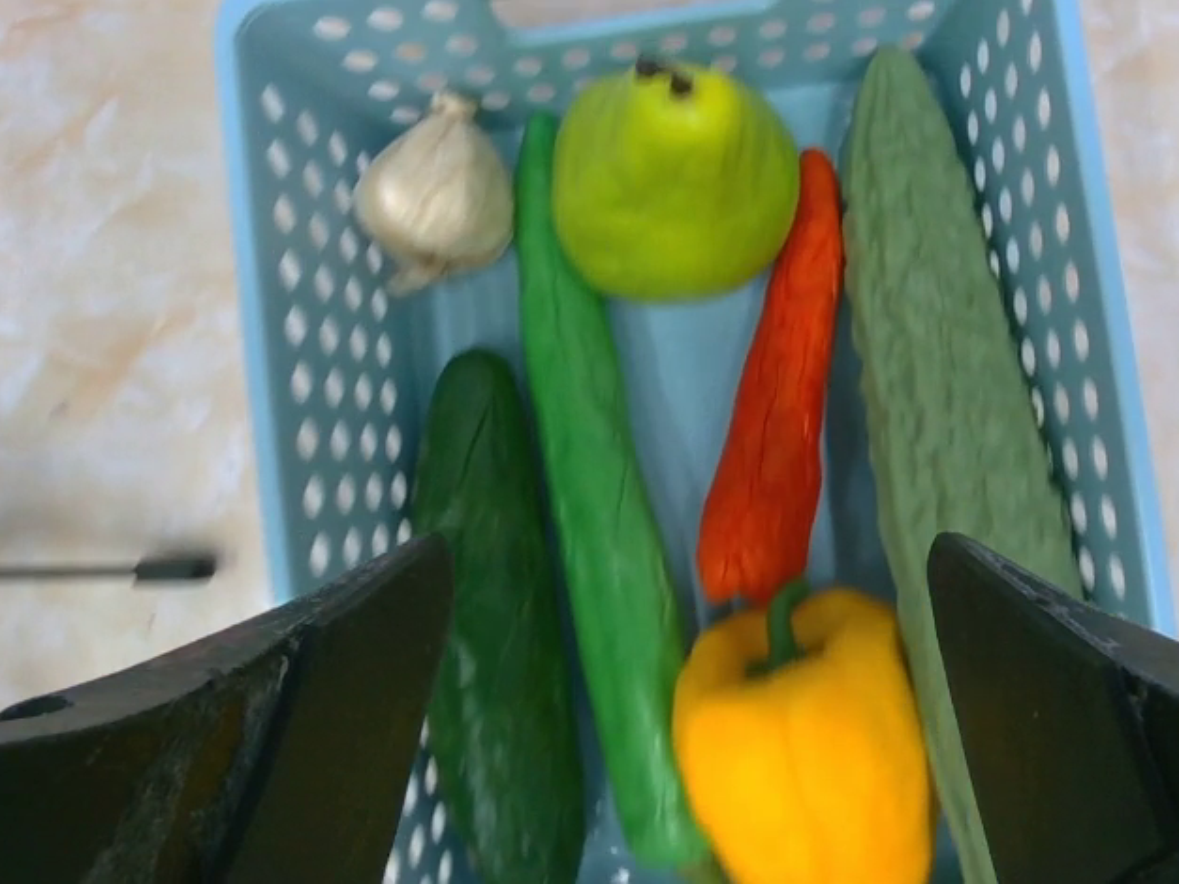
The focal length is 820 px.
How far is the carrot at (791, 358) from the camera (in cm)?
25.5
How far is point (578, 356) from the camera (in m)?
0.251
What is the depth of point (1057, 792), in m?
0.096
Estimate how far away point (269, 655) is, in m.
0.088
